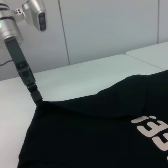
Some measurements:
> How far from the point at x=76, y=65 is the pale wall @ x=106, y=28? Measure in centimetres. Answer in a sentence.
It's about 20.6 centimetres.
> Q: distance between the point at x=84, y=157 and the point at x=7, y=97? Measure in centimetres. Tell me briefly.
Close to 34.1 centimetres.
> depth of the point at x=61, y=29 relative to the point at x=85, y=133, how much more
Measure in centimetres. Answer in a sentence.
Depth difference is 40.5 centimetres.
